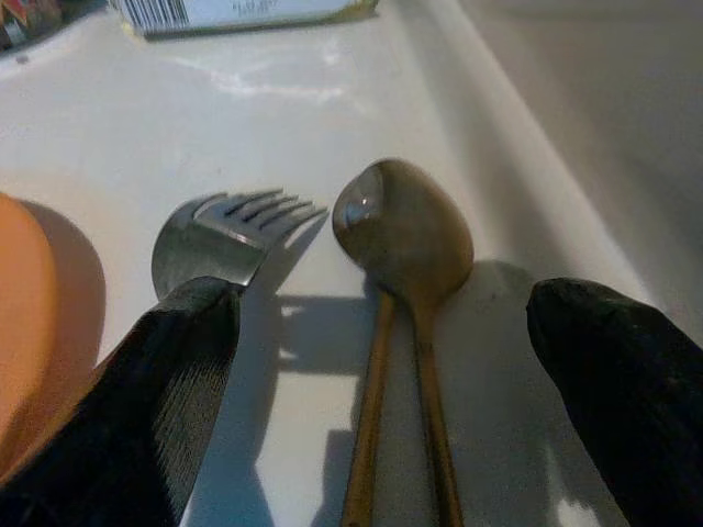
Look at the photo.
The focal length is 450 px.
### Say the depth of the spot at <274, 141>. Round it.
The camera is 18 cm from the spot at <274, 141>.

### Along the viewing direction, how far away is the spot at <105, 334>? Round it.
It's 12 cm away.

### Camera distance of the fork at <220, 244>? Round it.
About 12 cm from the camera.

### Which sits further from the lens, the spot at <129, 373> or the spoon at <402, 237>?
The spoon at <402, 237> sits farther back.

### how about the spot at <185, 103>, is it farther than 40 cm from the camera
No.

